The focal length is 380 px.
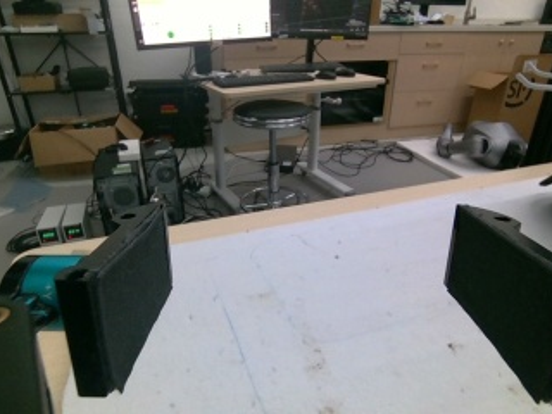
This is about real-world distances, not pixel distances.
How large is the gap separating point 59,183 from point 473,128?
266.8cm

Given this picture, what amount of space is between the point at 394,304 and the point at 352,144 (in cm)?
268.8

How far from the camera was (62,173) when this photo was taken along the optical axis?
2381mm

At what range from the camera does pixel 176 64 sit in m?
2.941

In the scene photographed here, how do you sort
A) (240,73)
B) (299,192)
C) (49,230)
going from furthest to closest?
1. (299,192)
2. (240,73)
3. (49,230)

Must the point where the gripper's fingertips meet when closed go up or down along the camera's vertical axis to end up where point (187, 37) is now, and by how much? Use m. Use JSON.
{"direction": "up", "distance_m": 0.730}

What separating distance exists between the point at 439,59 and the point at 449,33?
185mm

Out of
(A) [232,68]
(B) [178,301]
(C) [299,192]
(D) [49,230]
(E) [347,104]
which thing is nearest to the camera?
(B) [178,301]

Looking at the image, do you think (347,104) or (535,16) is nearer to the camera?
(347,104)

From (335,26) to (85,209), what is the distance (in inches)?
58.51

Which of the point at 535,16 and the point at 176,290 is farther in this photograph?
the point at 535,16

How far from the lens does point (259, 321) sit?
13.68 inches

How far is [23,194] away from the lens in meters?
2.148

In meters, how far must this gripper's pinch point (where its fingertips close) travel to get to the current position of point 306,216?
0.429

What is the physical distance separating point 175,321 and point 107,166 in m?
1.339

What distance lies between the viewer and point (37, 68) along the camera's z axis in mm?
2713

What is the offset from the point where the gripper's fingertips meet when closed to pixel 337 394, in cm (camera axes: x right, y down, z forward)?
(3.7, 13.3, 16.6)

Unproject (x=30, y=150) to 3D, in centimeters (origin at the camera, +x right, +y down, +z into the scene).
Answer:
(-176.4, -40.3, 265.5)

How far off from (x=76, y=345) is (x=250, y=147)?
273.6 cm

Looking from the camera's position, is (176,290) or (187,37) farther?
(187,37)

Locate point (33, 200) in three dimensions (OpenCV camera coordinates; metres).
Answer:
(-1.346, -0.034, 2.055)

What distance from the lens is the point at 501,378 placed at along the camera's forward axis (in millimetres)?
292

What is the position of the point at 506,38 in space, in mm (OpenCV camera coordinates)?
(1780, -1301, 2886)

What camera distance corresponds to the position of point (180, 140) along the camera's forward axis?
2.882m

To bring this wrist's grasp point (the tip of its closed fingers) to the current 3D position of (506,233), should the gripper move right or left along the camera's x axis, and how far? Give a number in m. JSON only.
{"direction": "right", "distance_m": 0.041}

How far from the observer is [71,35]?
2554 mm

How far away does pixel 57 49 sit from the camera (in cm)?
269.7
